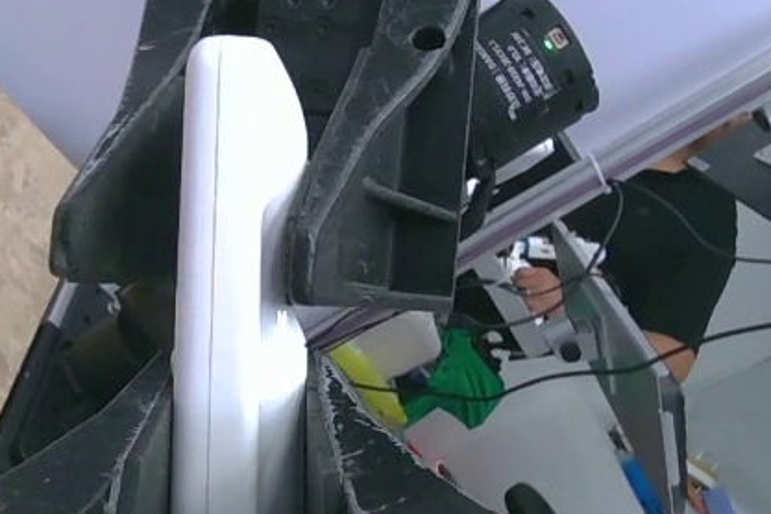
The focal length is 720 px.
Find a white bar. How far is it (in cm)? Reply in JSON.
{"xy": [233, 226], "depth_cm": 11.5}
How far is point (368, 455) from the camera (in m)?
0.09
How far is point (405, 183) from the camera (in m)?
0.18
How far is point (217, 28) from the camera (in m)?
0.20
